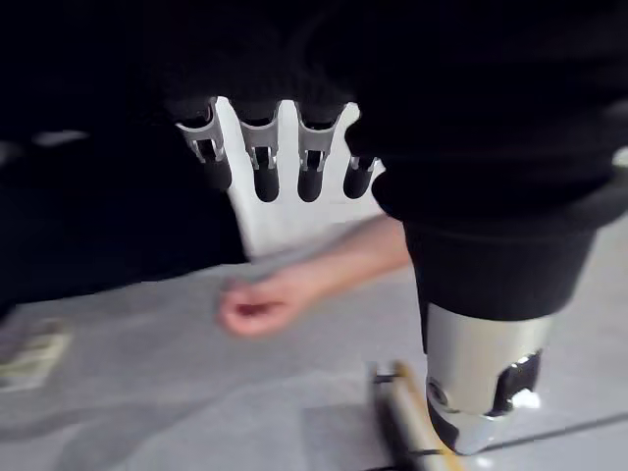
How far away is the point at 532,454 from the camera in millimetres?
408

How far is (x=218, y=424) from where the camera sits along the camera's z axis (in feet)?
1.61

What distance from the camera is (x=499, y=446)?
1.381ft

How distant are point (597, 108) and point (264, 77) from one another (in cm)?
8.2

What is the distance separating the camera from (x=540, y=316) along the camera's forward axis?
9.7 cm

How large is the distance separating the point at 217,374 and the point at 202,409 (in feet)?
0.23

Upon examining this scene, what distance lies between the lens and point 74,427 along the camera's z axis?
19.87 inches

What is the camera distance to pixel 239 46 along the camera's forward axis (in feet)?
0.27

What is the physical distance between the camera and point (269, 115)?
16.2 centimetres

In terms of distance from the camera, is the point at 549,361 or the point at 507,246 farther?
the point at 549,361

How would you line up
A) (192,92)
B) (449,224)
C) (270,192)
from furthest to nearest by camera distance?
(270,192) > (192,92) > (449,224)

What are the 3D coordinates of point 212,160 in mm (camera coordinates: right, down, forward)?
(-68, -52, 185)

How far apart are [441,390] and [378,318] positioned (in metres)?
0.53

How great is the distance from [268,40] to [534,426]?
58.9 centimetres

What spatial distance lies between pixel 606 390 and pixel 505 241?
63.4cm

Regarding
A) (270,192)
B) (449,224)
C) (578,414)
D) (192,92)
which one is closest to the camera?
(449,224)

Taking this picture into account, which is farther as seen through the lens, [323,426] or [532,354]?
[323,426]

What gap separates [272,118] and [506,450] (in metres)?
0.53

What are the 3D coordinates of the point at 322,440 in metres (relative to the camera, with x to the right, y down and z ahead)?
(0.001, 0.300, 0.452)

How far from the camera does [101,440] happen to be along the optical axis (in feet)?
1.59

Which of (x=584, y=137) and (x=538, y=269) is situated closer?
(x=584, y=137)

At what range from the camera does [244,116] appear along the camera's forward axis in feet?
0.54

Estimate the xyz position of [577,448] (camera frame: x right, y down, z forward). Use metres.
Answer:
(0.359, 0.288, 0.408)
